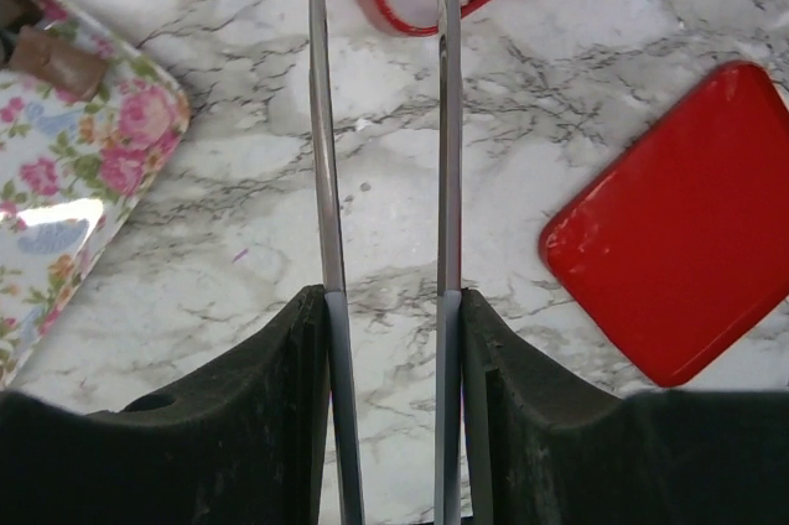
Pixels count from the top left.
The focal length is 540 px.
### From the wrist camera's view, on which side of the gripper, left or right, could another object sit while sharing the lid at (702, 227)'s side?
Right.

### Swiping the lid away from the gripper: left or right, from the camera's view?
Right.

